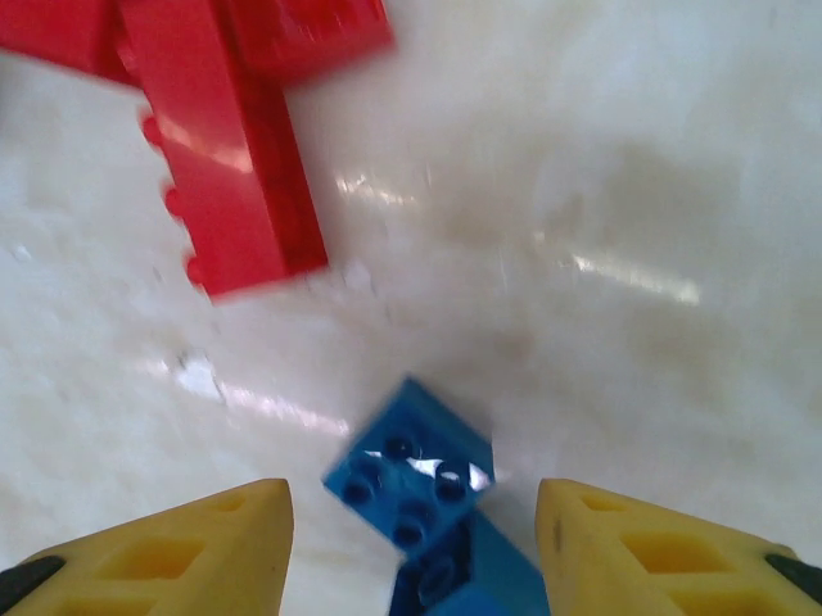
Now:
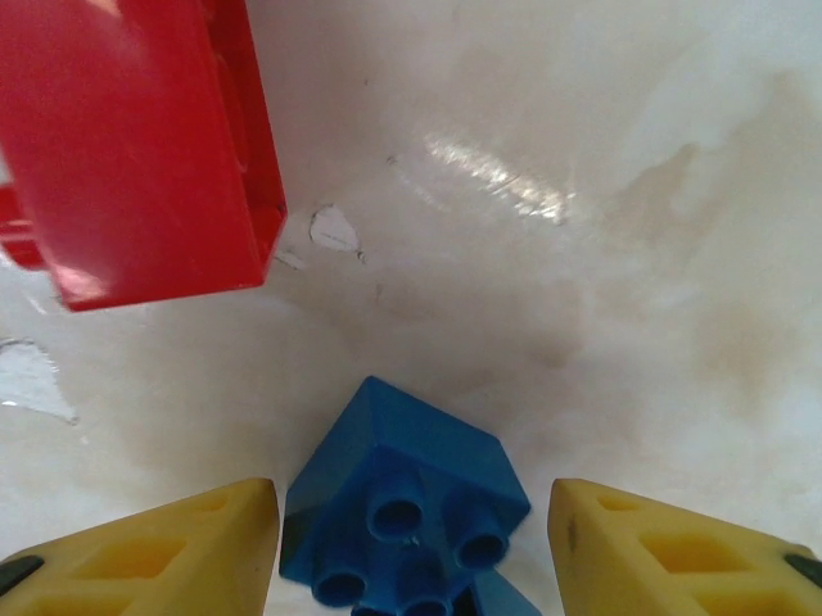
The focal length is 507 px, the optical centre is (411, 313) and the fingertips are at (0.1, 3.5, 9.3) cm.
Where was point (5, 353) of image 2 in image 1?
[188, 358]
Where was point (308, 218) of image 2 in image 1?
[343, 269]
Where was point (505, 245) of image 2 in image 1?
[464, 273]
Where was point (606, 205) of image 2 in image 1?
[530, 241]
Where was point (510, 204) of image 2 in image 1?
[463, 247]
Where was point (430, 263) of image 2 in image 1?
[417, 289]
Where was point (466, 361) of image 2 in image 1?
[454, 357]
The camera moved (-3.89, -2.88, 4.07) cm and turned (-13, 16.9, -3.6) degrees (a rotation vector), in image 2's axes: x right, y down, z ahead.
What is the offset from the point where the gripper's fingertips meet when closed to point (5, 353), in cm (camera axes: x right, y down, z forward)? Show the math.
Same point in image 1: (188, 358)
Lens distortion: small
With the camera's turn undone = (188, 358) rotated by (13, -16.9, 3.6) degrees = (-27, 216)
Disparity in y = 216 - 353 = -137 px
Pixels from centre = 216 - 313 = -97 px
Depth = (focal length * move down - pixels from centre * move ahead) / disparity = (507 * (-2.88) - (-97) * 4.07) / (-137) = (-1460.16 - (-394.79)) / (-137) = -1065.37 / (-137) = 7.8 cm
Right of the camera = (x - centre x) * depth / focal length = (5 - 411) * 7.8 / 507 = -6.2 cm
Down from the camera = (y - centre y) * depth / focal length = (353 - 313) * 7.8 / 507 = 0.6 cm
Offset = (right, down, depth) - fingertips = (-6.2, 0.6, 7.8) - (0.1, 3.5, 9.3) = (-6.3, -2.9, -1.5) cm
Would the fingertips close on that exact spot? no
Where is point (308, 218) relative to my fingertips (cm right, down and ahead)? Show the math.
Same point in image 1: (343, 269)
Lens distortion: small
With the camera's turn undone = (343, 269) rotated by (13, -16.9, 3.6) degrees = (178, 128)
Disparity in x = 178 - 308 = -130 px
Pixels from centre = 178 - 411 = -233 px
Depth = (focal length * move right - pixels from centre * move ahead) / disparity = (507 * (-3.89) - (-233) * 4.07) / (-130) = (-1972.23 - (-948.31)) / (-130) = -1023.92 / (-130) = 7.9 cm
Right of the camera = (x - centre x) * depth / focal length = (308 - 411) * 7.9 / 507 = -1.6 cm
Down from the camera = (y - centre y) * depth / focal length = (218 - 313) * 7.9 / 507 = -1.5 cm
Offset = (right, down, depth) - fingertips = (-1.6, -1.5, 7.9) - (0.1, 3.5, 9.3) = (-1.7, -5.0, -1.4) cm
Would the fingertips close on that exact spot? no
